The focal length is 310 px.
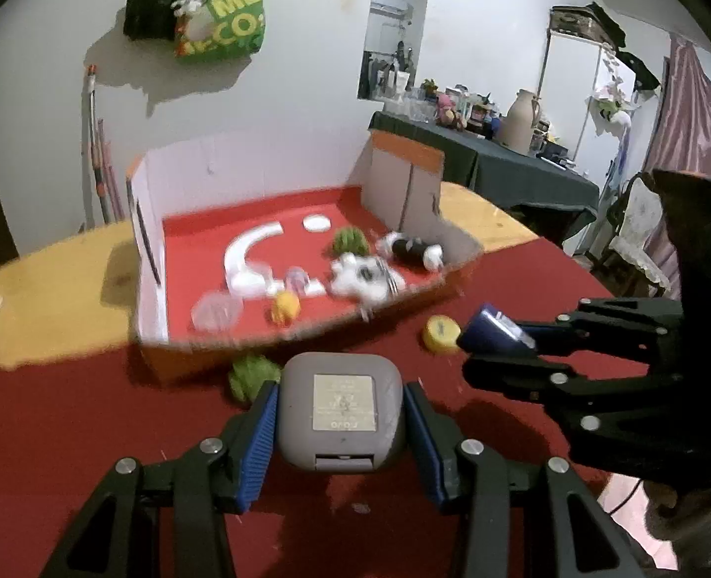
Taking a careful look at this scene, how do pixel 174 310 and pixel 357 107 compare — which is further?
pixel 357 107

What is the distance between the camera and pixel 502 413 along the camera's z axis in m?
0.189

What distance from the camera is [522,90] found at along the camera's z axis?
0.976m

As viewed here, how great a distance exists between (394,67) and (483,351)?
1.502 m

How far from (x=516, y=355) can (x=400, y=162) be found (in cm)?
26.8

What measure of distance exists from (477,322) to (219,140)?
1.000 feet

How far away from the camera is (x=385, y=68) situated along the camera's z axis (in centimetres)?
115.2

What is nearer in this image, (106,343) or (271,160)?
(106,343)

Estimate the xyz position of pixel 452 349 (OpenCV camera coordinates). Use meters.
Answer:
(0.075, 0.045, 0.222)

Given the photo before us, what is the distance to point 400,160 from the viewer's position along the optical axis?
327 mm

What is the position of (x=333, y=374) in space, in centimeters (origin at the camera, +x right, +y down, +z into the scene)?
(-0.8, 3.2, 11.1)

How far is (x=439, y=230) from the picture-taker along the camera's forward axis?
30.5 centimetres

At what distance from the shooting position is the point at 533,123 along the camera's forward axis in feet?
3.361

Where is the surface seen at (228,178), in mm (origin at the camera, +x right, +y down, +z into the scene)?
(-141, -127, 307)

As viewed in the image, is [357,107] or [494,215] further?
[357,107]

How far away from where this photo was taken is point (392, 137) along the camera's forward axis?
32.7 cm

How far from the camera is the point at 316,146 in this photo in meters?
0.338

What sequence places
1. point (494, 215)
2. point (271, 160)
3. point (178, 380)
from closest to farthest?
point (178, 380) → point (271, 160) → point (494, 215)

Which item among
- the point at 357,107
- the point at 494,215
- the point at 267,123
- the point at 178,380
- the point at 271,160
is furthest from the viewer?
the point at 357,107

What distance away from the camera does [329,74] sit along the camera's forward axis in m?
1.078

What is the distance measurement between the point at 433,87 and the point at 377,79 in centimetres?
28.2

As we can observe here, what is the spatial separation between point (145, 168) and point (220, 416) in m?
0.251

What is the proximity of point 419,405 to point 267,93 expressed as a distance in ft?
4.337
